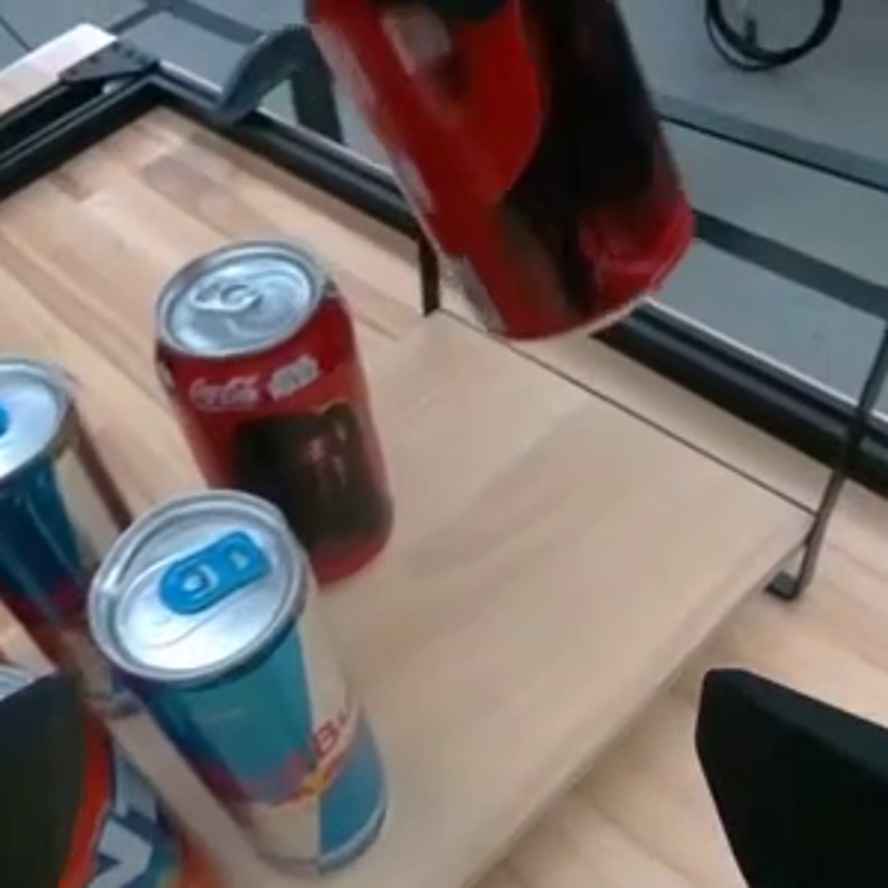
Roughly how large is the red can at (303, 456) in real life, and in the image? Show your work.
Physical span ≈ 12.9 cm
Opposite edges: (216, 254), (353, 570)
Span in the image = √((353 - 216)² + (570 - 254)²) = 344 px
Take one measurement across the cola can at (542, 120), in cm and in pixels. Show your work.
Physical span ≈ 6.1 cm
Opposite edges: (405, 189), (639, 72)
Span in the image = √((639 - 405)² + (189 - 72)²) = 262 px
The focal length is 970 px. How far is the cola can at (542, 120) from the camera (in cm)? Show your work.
Depth = focal length × physical span / span in the image = 970 × 6.1 / 262 = 22.6 cm
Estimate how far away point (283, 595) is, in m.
0.220
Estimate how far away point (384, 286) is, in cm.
55.0
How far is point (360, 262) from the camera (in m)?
0.568
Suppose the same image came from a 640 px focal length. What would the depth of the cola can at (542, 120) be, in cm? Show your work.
Depth = focal length × physical span / span in the image = 640 × 6.1 / 262 = 14.9 cm
